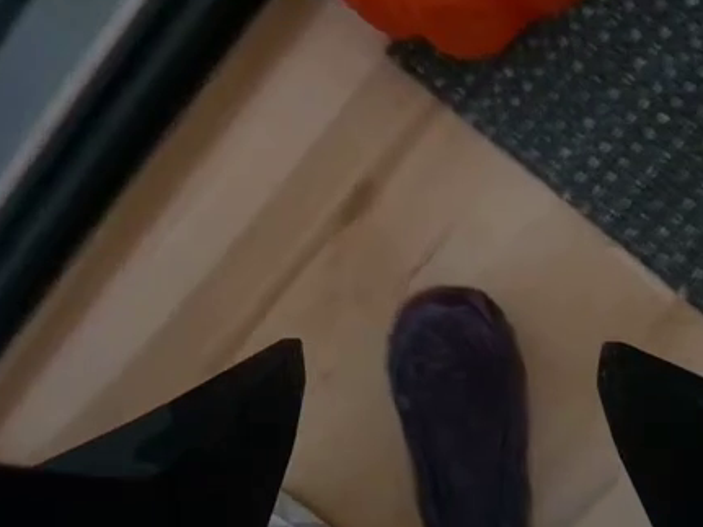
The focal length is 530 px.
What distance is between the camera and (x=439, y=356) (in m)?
0.127

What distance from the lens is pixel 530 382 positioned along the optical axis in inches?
5.92

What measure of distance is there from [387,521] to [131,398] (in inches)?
3.81

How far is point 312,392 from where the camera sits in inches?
6.71

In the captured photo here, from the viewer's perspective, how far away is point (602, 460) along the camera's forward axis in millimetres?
145

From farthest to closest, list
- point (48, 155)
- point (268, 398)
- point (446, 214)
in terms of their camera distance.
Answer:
point (48, 155)
point (446, 214)
point (268, 398)

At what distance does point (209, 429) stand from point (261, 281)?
106 mm

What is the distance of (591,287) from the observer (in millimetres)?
144

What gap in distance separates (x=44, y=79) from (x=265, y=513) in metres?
0.173

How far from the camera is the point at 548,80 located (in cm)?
14.6

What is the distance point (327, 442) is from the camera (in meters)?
0.170

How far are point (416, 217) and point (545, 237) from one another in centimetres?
3.8

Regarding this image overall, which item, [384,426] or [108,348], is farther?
[108,348]

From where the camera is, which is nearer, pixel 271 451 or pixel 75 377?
pixel 271 451

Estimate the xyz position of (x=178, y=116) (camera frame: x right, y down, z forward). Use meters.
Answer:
(-0.056, -0.048, 0.181)

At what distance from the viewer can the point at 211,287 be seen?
0.589 feet

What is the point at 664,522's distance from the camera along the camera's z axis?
3.16 inches

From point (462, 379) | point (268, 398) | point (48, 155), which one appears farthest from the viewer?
point (48, 155)

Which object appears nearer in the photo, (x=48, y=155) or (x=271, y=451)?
(x=271, y=451)

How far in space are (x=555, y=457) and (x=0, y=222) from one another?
0.629ft

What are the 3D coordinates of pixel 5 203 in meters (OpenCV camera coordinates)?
(-0.111, -0.019, 0.185)

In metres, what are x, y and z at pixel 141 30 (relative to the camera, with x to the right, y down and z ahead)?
(-0.062, -0.070, 0.168)

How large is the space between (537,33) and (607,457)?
12.4 cm
